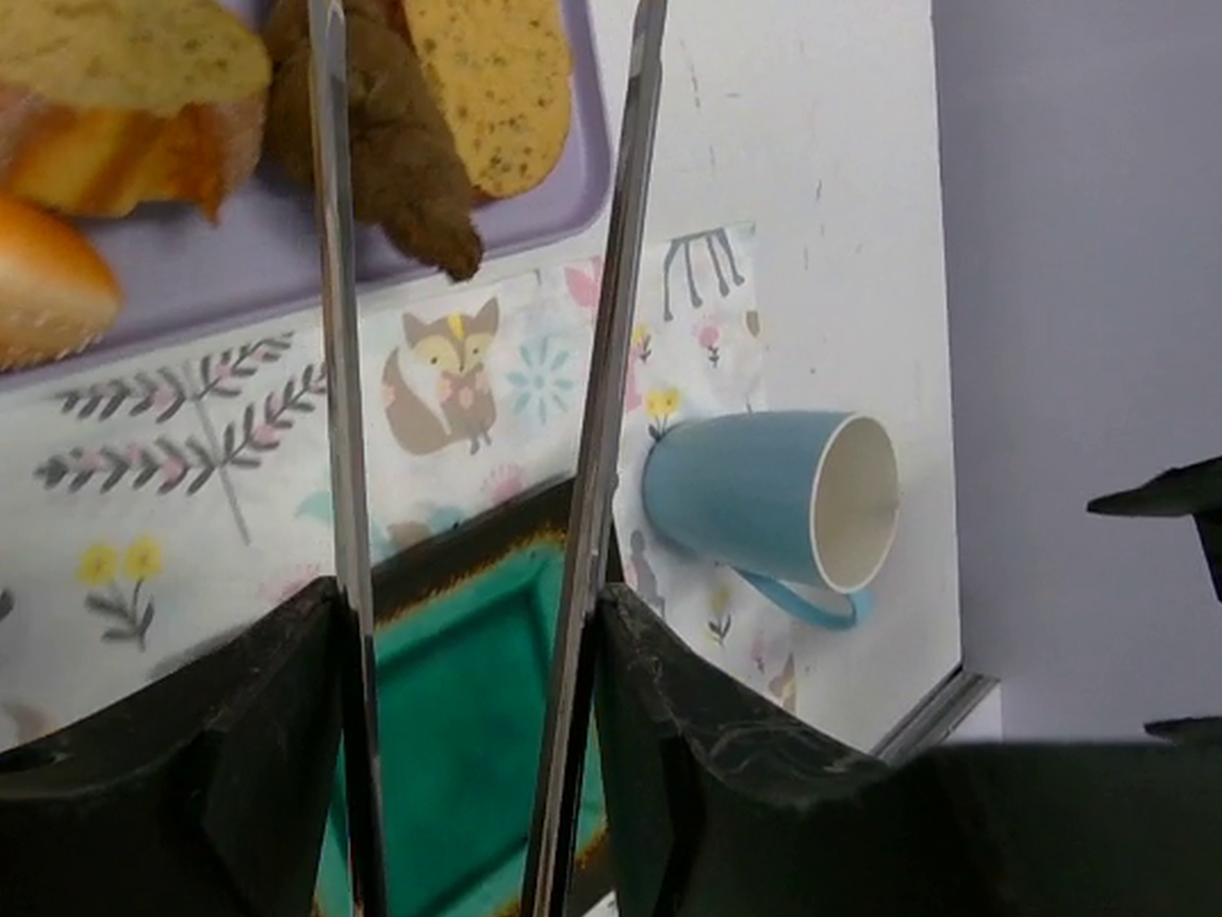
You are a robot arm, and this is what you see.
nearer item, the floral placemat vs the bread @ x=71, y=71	bread
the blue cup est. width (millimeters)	118
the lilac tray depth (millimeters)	296
